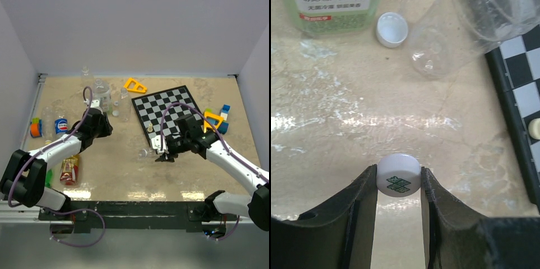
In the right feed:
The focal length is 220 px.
Seen from the camera, the loose cap located at <391, 29> lies at a depth of 222 millimetres.
The loose cap located at <391, 29> is approximately 34 millimetres in width.
distance from the white cap located at <400, 178> to the desk located at <312, 135> is roughly 113 millimetres
The desk located at <312, 135> is at a depth of 203 millimetres.
